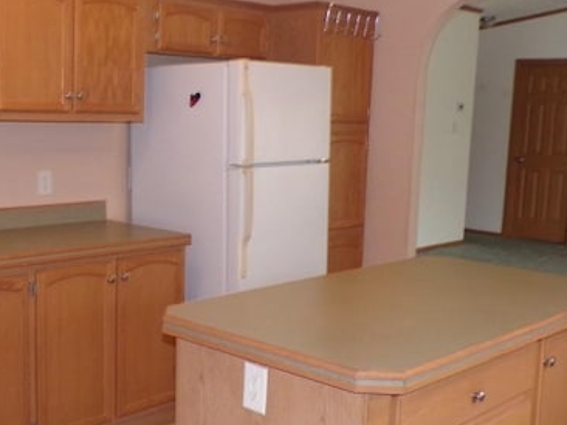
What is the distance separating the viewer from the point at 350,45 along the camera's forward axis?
4.44m

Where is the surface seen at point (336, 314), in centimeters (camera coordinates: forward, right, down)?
(218, 15, 29)

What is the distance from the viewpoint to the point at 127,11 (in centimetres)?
351

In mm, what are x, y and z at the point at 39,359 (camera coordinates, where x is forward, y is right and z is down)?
(3029, -991, 595)

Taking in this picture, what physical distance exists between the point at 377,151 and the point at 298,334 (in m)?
2.89

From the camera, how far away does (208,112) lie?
3564 mm

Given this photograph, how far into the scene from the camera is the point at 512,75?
9401 mm

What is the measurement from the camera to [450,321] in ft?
7.12

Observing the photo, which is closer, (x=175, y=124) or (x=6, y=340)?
(x=6, y=340)

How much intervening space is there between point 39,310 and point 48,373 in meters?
0.28

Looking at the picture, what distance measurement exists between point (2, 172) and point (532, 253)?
252 inches

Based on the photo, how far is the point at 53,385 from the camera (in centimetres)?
310

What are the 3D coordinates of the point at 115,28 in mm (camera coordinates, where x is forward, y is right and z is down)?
(3455, -771, -842)

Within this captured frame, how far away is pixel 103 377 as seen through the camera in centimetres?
329

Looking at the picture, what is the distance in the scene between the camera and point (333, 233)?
4507 millimetres

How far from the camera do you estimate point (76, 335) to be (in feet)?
10.4

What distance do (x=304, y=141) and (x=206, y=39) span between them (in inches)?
29.7

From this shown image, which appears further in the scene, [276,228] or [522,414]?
[276,228]

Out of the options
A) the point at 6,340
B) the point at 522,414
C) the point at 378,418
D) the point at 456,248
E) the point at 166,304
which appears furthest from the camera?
the point at 456,248

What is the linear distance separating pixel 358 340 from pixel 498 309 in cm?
62

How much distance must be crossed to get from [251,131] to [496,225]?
6677mm

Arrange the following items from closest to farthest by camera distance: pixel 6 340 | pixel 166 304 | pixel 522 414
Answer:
pixel 522 414 → pixel 6 340 → pixel 166 304
